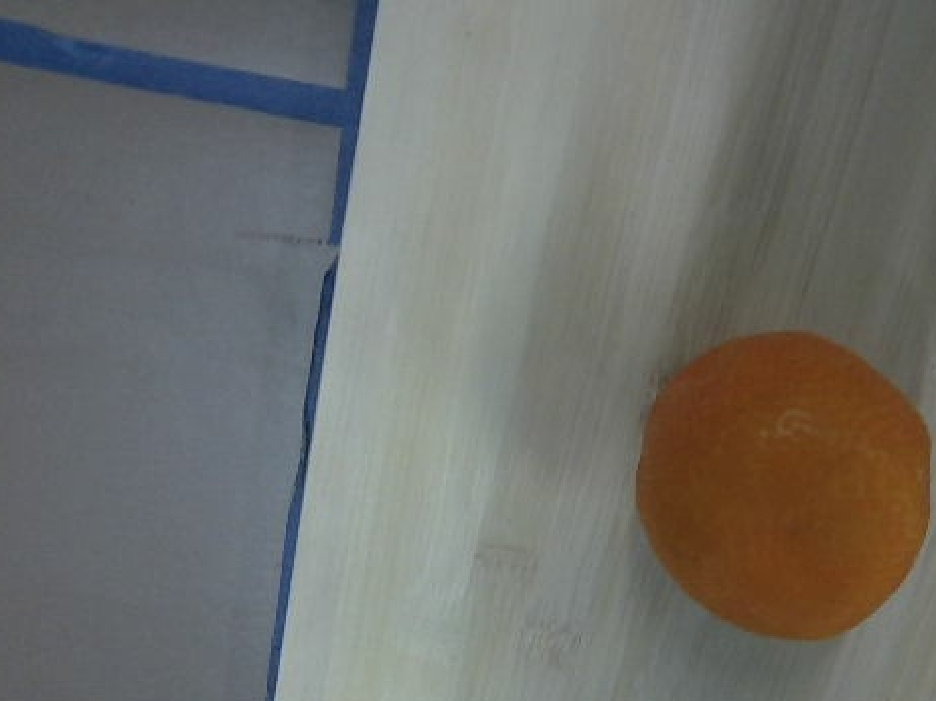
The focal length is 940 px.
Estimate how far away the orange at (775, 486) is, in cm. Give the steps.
Real span ≈ 6.3 cm
Opposite edges: (637, 486), (926, 486)
Span in pixels = 926 − 637 = 289 px
Distance from the camera = focal length × real span / span in pixels = 940 × 6.3 / 289 = 20.5 cm
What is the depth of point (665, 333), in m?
0.25
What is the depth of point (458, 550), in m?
0.27
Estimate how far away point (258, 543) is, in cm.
28.1
